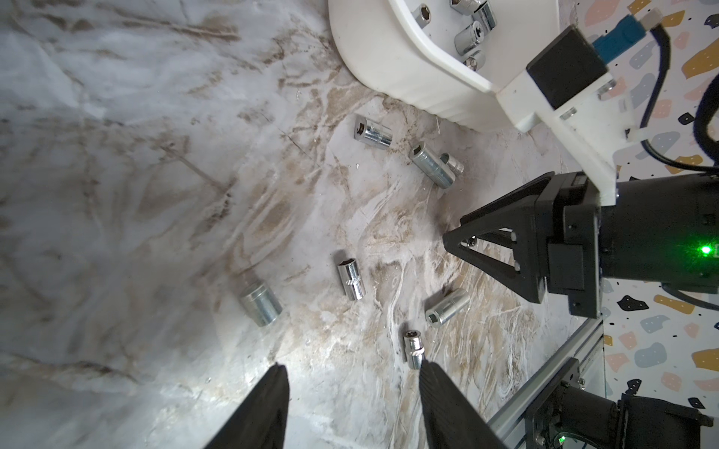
Is my end effector aligned on the long socket at pixel <423, 156> inside 3 centimetres?
=> no
How far is the small chromed socket at pixel <373, 134> from the tool's pointing line, up or down, in the wrist camera image? [centimeters]
=> 6.5 centimetres up
lateral delta fingertips to the small chromed socket at pixel <373, 134>
[centimeters]
=> 1.3 centimetres to the right
Lateral offset, tool tip to the short socket at pixel <348, 268>? [centimeters]
=> 0.5 centimetres to the left
Would moving the gripper 20 centimetres in its pointing direction leave it still before the long socket at pixel <423, 156>?
=> no
